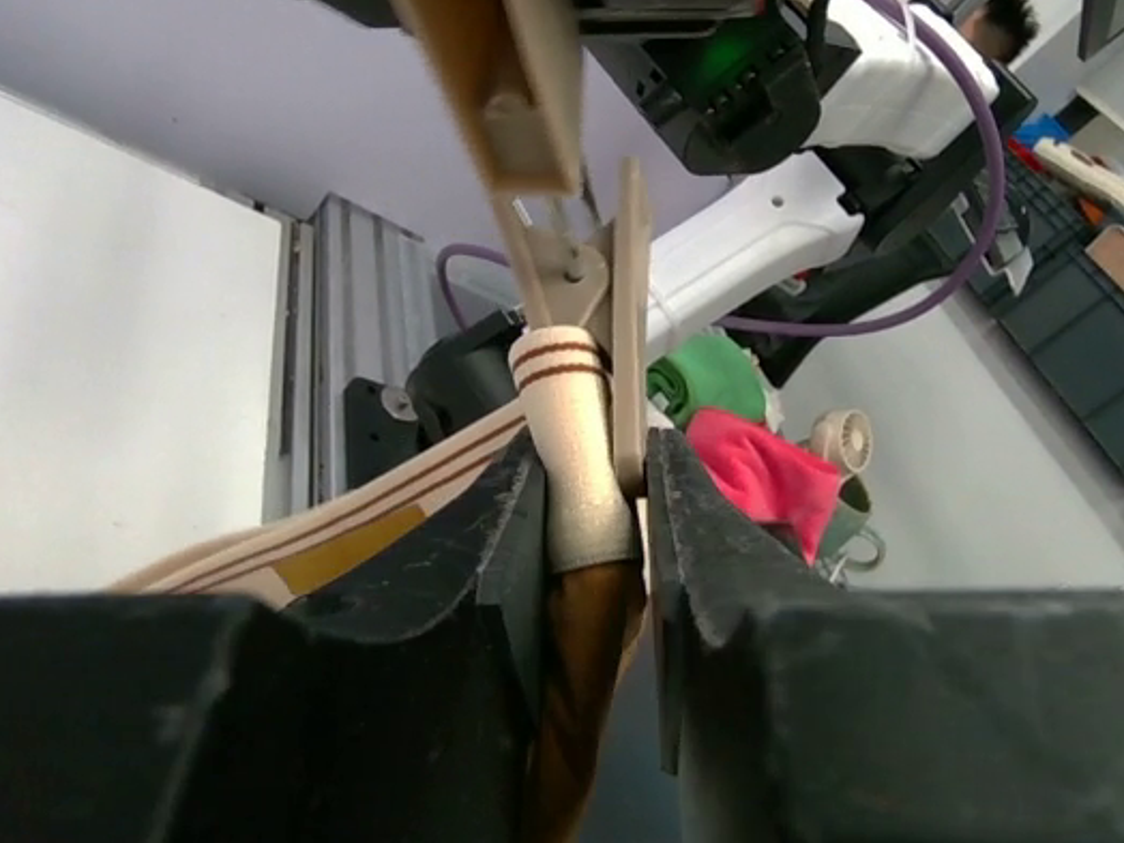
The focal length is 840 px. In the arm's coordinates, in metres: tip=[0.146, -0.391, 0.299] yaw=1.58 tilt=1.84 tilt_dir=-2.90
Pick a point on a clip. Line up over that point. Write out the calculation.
Clip: pixel (631, 305)
Spot straight below the gripper: below the image
Error right in the image ≈ -0.013 m
Error up in the image ≈ -0.001 m
Image right, in the arm's axes = (cos(yaw), sin(yaw)) = (cos(1.58), sin(1.58)) = (-0.009, 1.000)
Image up, in the arm's axes = (-sin(yaw), cos(yaw)) = (-1.000, -0.009)
Move = error right · image right + error up · image up = -0.013 · (-0.009, 1.000) + (-0.001) · (-1.000, -0.009) = (0.001, -0.013) m
Goal = tip + move = (0.146, -0.391) + (0.001, -0.013) = (0.147, -0.404) m
Length of the move = √(0.001² + (-0.013)²) = 0.013 m
Lined up to begin with (within 0.02 m)? 0.013 < 0.02, so yes
